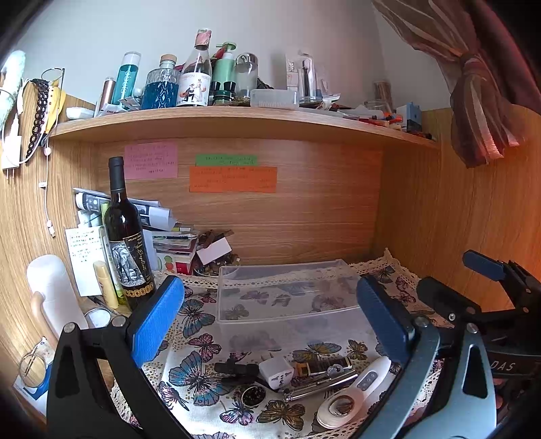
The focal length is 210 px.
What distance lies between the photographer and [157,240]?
0.35 meters

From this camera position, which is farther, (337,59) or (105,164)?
(337,59)

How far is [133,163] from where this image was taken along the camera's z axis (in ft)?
1.33

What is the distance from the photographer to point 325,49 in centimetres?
43.4

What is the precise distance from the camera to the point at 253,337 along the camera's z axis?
250mm

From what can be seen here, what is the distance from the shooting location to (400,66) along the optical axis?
1.328 feet

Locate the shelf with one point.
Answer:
(237, 122)

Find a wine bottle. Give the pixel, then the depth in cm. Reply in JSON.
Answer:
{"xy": [125, 236], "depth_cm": 26.9}

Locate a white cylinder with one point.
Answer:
(54, 294)

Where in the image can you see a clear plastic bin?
[287, 297]

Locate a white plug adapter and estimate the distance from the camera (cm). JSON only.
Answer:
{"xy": [276, 371], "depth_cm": 19.5}

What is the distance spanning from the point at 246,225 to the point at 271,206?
78mm

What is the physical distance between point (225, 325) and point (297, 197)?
1.172ft

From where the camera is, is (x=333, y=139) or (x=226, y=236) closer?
(x=333, y=139)

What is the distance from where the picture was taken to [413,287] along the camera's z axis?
395 millimetres

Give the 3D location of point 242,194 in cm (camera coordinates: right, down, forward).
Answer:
(-6.6, -5.5, 48.4)

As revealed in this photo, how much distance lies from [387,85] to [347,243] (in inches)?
18.45

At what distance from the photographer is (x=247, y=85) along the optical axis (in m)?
0.32

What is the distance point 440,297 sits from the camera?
8.6 cm

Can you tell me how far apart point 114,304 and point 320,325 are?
39.0 cm

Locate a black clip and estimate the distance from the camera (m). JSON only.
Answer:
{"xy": [235, 369], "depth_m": 0.215}

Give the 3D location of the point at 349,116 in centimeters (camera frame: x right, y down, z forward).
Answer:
(12.2, -15.8, 27.8)

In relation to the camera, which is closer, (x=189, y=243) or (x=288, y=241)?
(x=189, y=243)
